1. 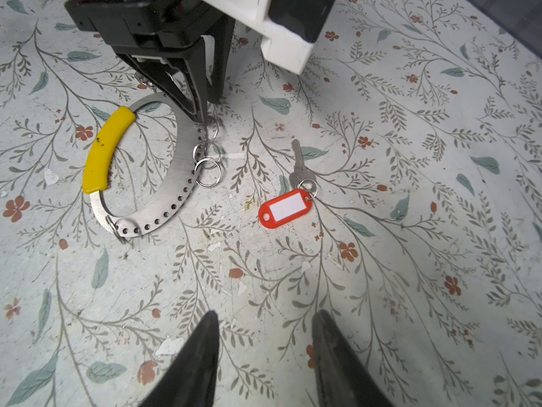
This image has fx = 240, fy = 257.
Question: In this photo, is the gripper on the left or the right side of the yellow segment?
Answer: right

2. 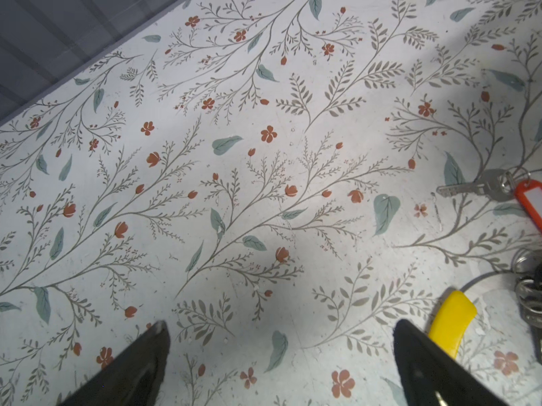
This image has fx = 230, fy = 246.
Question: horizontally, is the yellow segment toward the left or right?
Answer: right

